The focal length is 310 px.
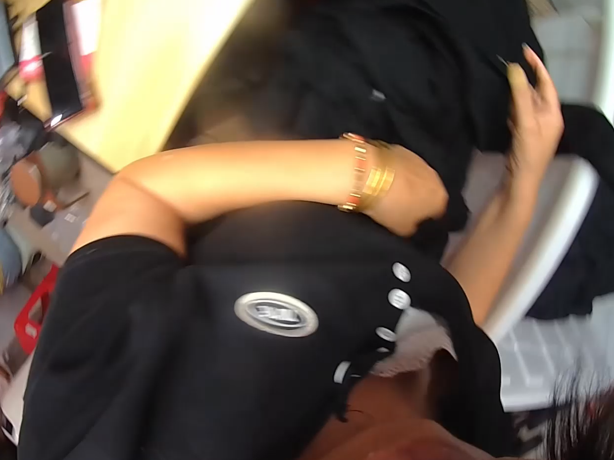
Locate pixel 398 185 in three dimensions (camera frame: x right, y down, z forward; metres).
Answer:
(0.071, -0.033, 0.225)

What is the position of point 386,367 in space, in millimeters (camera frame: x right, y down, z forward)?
(50, 82, 167)

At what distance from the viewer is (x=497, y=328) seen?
333mm

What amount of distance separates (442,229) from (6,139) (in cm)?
76.7

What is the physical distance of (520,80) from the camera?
0.214 meters

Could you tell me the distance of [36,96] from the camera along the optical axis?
9.45 inches

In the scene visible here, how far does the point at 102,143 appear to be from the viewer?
11.22 inches

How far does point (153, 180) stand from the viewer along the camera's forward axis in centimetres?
22.9

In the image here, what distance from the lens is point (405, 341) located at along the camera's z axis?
181 mm

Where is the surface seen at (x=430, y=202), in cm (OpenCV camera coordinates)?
(10.8, -2.3, 24.9)

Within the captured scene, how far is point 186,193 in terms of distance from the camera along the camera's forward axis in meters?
0.228

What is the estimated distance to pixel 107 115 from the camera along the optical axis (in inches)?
10.52

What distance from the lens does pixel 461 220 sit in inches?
14.07
